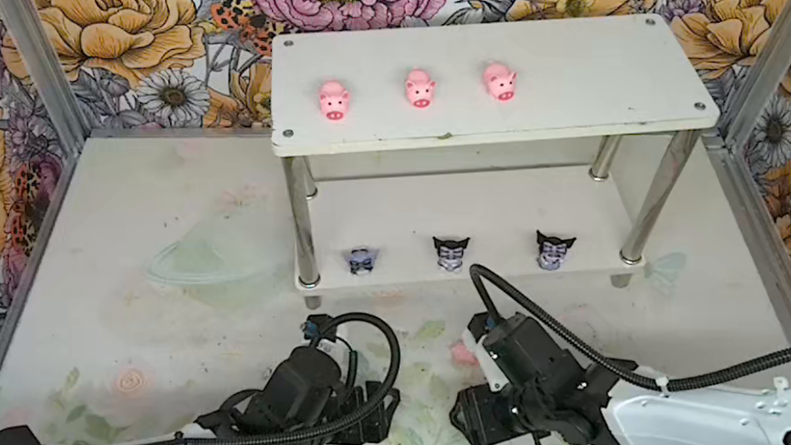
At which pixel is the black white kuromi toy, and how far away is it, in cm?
(450, 252), 93.8 cm
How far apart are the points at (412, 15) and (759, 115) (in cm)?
64.6
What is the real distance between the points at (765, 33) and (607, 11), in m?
0.270
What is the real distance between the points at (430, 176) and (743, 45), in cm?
56.6
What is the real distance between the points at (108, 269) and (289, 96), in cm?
45.6
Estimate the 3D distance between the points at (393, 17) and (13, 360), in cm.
74.2
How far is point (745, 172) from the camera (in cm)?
125.5
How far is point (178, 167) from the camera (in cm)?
118.1
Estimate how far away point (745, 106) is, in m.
1.219
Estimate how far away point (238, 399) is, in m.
0.701
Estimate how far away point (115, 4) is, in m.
1.061
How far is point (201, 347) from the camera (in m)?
0.967
